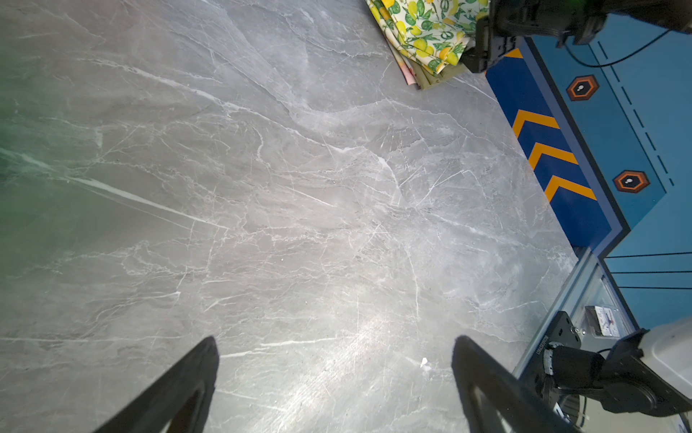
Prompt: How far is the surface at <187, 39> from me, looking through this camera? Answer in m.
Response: Around 0.281 m.

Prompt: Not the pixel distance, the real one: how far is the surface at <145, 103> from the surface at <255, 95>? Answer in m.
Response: Roughly 0.113 m in a straight line.

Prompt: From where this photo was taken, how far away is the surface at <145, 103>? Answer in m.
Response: That's 0.249 m.

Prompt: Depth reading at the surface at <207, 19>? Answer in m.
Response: About 0.296 m from the camera.

